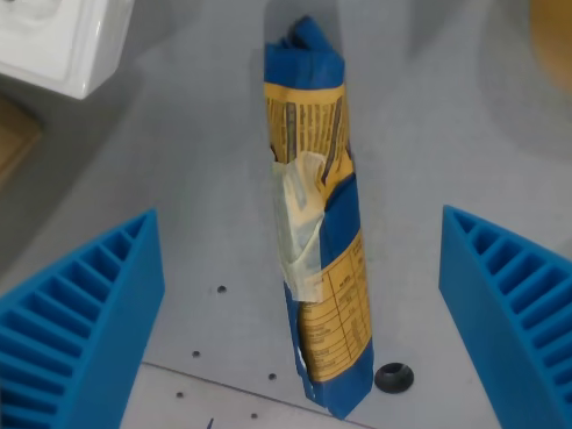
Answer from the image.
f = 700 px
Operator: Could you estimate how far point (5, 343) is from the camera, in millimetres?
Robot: About 104 mm.
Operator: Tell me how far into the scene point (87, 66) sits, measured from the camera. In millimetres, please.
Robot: About 210 mm.
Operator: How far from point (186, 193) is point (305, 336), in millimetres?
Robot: About 73 mm.
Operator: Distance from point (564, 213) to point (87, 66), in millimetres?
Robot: About 190 mm.
